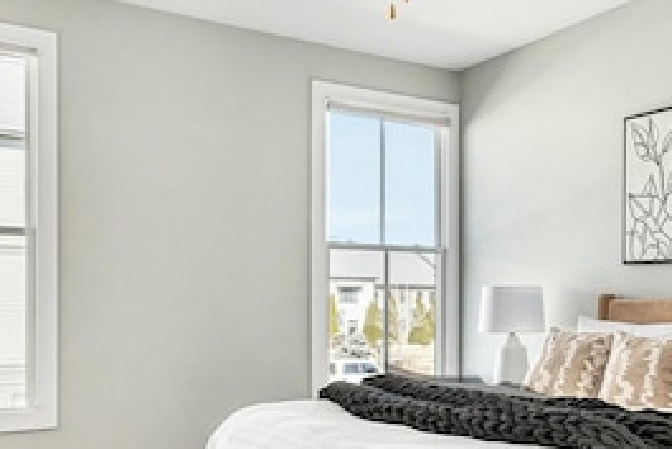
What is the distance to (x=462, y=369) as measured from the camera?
524cm

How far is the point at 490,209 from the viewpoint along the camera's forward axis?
202 inches

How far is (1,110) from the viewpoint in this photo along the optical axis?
426 cm

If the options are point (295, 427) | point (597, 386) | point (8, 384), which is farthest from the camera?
point (8, 384)

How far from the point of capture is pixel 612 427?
2.05m

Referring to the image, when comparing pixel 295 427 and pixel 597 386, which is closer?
pixel 295 427

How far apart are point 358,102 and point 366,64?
0.82 feet

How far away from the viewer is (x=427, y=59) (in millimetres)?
5269

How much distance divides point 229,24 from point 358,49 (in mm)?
806

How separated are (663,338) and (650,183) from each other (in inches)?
41.2

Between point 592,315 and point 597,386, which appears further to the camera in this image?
point 592,315

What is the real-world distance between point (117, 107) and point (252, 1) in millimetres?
880

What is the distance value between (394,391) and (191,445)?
1.80m

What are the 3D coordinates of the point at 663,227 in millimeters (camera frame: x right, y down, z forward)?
(1619, 11, 3850)

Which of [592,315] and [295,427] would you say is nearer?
[295,427]

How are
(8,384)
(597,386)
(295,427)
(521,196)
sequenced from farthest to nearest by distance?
(521,196), (8,384), (597,386), (295,427)

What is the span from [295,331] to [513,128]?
1810mm

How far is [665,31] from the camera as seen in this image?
3939 millimetres

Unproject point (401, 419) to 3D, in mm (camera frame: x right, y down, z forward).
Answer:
(216, 632, 2556)

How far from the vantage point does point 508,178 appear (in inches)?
196

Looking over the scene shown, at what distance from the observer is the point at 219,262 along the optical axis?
460cm

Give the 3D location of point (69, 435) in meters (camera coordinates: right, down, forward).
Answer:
(-1.30, 1.06, 4.15)

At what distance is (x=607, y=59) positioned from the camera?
4290mm
